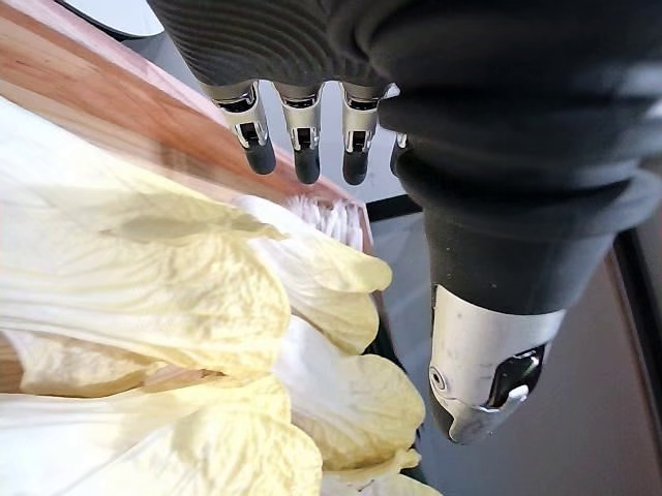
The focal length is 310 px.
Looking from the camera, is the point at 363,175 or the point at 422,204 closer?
the point at 422,204

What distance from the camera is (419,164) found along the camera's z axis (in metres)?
0.063

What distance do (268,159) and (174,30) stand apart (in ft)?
0.331

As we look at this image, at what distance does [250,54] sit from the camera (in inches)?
3.07

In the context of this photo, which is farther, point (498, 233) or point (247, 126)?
point (247, 126)

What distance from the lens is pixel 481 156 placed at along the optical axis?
0.051 m

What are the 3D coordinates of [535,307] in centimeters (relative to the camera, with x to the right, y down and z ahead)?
(4.1, 1.0, 6.7)

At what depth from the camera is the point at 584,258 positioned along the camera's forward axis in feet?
0.197

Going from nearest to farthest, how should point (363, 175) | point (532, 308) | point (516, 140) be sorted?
1. point (516, 140)
2. point (532, 308)
3. point (363, 175)

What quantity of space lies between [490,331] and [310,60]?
78 millimetres

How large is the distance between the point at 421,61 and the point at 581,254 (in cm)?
4.5

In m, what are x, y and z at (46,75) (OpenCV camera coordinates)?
(-0.153, -0.095, 0.160)

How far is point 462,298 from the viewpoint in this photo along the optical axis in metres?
0.072

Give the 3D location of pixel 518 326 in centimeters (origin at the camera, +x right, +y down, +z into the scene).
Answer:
(4.0, 1.5, 7.0)

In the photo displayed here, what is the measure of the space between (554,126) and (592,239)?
25mm

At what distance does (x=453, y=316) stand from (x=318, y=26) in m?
0.070

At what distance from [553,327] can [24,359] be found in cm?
19.3

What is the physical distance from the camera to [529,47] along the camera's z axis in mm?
41

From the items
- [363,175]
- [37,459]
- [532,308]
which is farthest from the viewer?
[363,175]

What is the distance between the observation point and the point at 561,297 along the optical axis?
65mm

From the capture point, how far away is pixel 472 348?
0.078 m

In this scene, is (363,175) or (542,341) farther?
(363,175)

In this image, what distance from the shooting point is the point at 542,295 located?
2.54 inches
